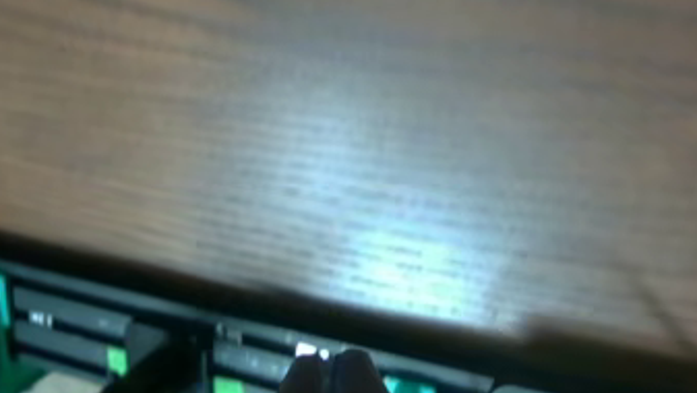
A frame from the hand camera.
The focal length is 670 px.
From where this photo was taken, how far away is the point at [621, 214]? -> 25.5 cm
From where this photo was taken, how far away is the point at [267, 329]? -> 30.7 cm
From where this photo was taken, how far away is the point at [565, 61]? -> 24.6 cm
From where this photo was taken, how far away is the point at [265, 199]? -> 30.7 cm
